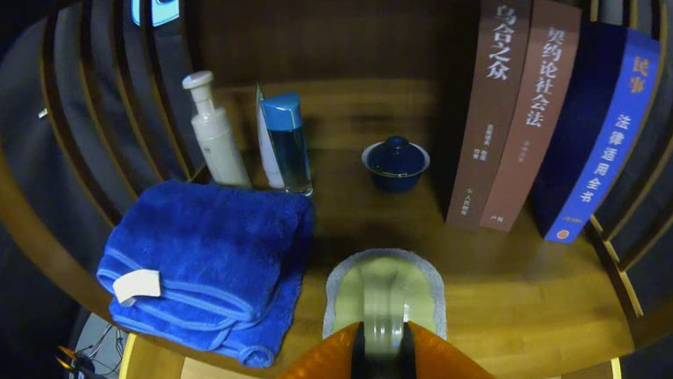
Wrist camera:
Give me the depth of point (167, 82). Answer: 30 centimetres
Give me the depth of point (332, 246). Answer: 28 centimetres
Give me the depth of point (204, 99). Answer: 27 centimetres
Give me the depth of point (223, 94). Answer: 39 centimetres
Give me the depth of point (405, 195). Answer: 33 centimetres
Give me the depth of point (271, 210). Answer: 24 centimetres
